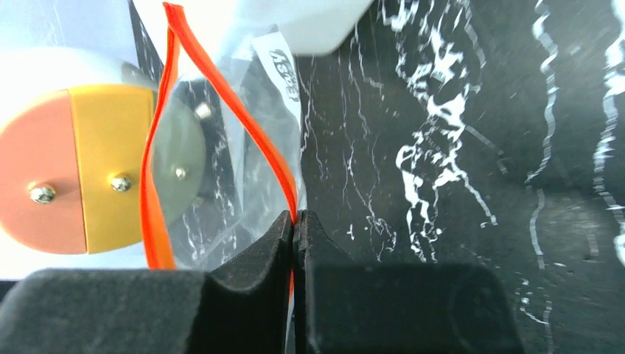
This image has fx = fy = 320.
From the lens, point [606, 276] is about 7.4 in away.
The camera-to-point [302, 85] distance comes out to 13.1 in.
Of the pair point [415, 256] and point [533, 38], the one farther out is point [415, 256].
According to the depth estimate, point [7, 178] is 12.5 in from the camera.
